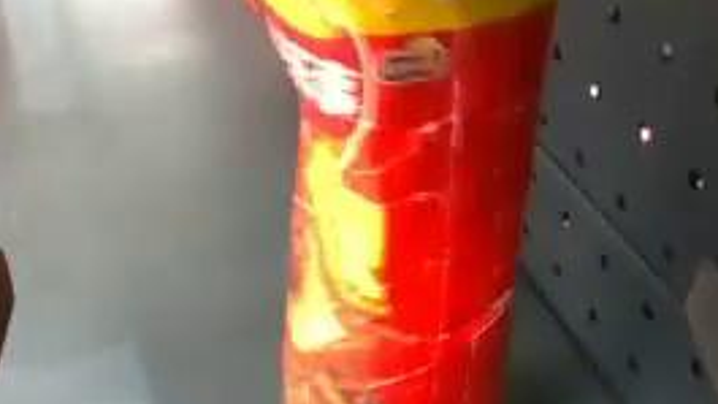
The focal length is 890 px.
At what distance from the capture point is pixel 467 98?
0.556ft

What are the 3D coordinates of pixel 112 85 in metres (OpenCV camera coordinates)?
(-0.138, -0.064, 0.490)

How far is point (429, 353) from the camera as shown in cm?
20.7

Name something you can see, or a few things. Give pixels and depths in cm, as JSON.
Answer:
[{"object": "small can", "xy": [410, 229], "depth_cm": 18.5}]

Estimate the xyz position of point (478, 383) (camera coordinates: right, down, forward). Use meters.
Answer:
(0.029, 0.046, 0.222)

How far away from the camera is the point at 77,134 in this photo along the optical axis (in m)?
0.451

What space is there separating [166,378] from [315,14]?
0.200 meters

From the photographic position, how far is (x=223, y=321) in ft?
1.143

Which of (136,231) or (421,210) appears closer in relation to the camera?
(421,210)

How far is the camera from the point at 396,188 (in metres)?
0.180

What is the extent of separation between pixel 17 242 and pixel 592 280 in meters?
0.245

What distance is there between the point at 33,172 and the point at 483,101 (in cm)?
31.3

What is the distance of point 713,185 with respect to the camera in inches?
9.51

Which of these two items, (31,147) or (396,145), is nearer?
(396,145)

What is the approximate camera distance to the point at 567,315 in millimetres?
329

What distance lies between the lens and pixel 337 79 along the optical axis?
0.553 ft

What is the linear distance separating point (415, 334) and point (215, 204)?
0.220 meters

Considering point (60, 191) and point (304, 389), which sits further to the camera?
point (60, 191)
